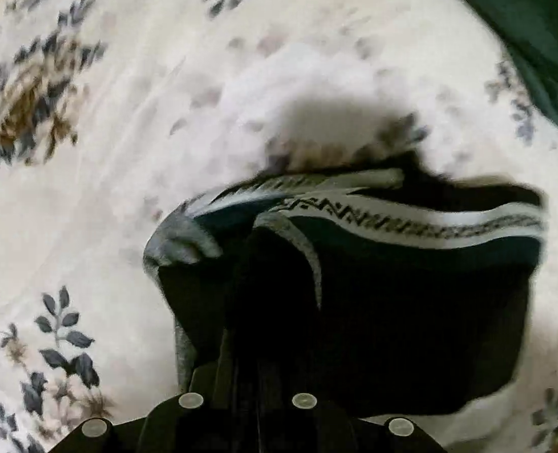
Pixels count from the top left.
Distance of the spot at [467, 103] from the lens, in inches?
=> 7 in.
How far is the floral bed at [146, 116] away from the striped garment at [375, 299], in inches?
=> 7 in.
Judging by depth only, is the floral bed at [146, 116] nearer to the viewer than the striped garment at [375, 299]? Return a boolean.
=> False
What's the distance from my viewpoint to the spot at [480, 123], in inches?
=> 7 in.
